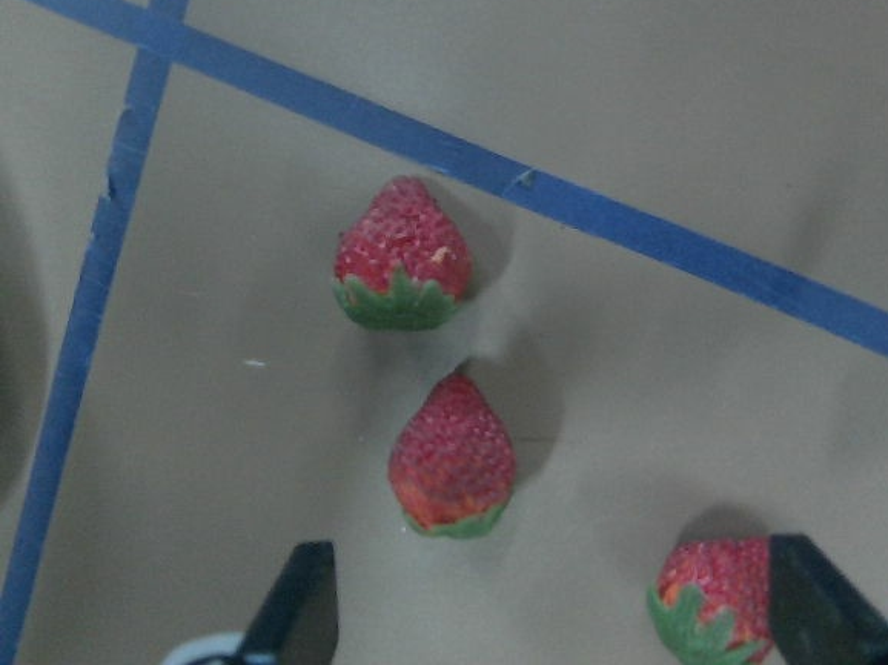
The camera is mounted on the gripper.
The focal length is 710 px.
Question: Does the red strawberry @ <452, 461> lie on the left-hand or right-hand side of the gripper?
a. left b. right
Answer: a. left

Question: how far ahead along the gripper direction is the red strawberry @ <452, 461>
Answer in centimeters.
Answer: 1.0cm.

